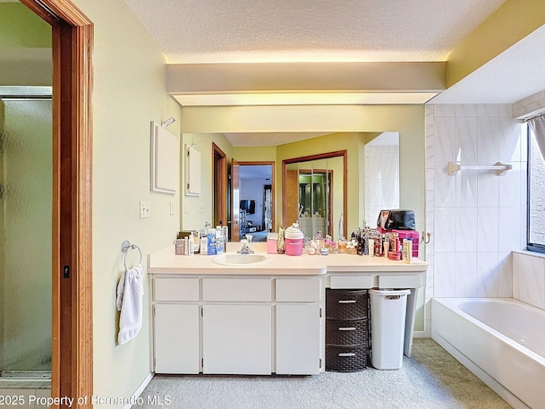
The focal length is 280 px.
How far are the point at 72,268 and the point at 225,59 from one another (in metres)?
1.89

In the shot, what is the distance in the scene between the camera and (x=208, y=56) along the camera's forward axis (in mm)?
2305

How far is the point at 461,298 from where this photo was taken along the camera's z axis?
263 cm

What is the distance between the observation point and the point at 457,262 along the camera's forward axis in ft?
8.67

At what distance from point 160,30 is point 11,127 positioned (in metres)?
1.20

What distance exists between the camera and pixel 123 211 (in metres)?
1.68

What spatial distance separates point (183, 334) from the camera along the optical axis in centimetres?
202

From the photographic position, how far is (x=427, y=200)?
2.64 m

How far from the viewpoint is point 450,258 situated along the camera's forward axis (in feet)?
8.67

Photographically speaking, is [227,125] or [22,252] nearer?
[22,252]

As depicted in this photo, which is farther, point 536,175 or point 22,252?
point 536,175

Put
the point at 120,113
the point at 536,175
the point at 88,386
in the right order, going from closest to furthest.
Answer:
1. the point at 88,386
2. the point at 120,113
3. the point at 536,175

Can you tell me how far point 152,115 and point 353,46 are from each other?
159 cm

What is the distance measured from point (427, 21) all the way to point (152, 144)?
2.03 m

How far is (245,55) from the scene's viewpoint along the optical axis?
7.48ft

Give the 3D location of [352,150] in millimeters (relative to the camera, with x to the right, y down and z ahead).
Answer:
(736, -497, 2611)

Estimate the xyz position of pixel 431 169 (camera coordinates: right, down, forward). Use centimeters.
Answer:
(149, -33, 264)

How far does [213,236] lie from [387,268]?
1451 millimetres

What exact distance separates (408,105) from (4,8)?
9.89 feet

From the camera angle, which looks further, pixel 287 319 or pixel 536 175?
pixel 536 175

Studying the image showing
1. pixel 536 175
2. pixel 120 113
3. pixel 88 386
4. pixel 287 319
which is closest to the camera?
pixel 88 386

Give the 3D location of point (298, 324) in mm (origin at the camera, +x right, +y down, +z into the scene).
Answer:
(184, 850, 2004)

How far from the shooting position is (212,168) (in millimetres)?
2726
